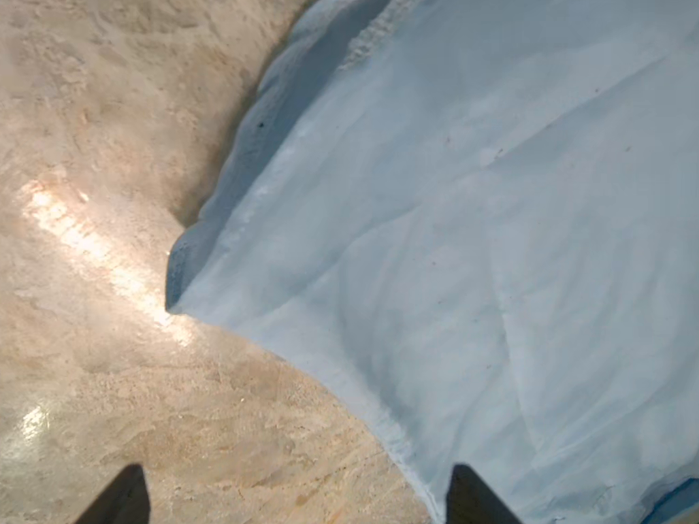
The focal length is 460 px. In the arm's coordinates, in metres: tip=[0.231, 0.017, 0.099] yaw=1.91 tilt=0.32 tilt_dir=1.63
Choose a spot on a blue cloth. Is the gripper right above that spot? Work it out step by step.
Blue cloth: at (580, 213)
Going straight down, the gripper lands at: (224, 267)
Gap right in the image: about 0.184 m
Gap up in the image: about -0.025 m, after correcting for the viewing angle (in raw pixels, the point is above the landing spot)
Image right, in the arm's axes = (cos(yaw), sin(yaw)) = (cos(1.91), sin(1.91)) = (-0.333, 0.943)
Image up, in the arm's axes = (-sin(yaw), cos(yaw)) = (-0.943, -0.333)
Move = gap right * image right + gap up * image up = 0.184 * (-0.333, 0.943) + (-0.025) * (-0.943, -0.333) = (-0.038, 0.182) m
Goal = tip + move = (0.231, 0.017) + (-0.038, 0.182) = (0.193, 0.199) m
Distance to move = sqrt((-0.038)^2 + 0.182^2) = 0.186 m
Lined up (within 0.02 m)? 0.186 >= 0.02, so no
